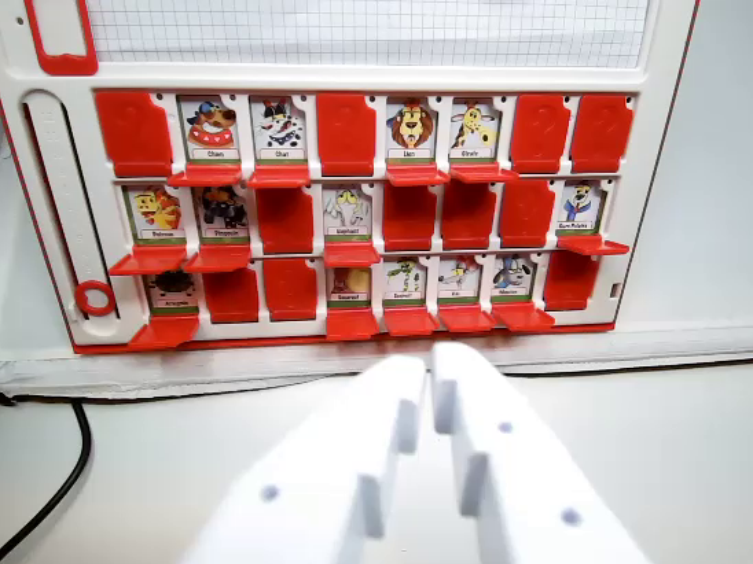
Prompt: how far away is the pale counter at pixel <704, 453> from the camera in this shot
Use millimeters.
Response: 287 mm.

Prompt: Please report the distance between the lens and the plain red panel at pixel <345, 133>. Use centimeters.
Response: 22.8 cm.

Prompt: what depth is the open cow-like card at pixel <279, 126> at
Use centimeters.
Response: 22.9 cm.

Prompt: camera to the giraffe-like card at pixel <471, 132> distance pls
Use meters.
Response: 0.239 m.

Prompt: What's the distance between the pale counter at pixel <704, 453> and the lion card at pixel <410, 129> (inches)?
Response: 10.1 in.

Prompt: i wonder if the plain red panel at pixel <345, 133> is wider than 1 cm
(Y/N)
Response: Y.

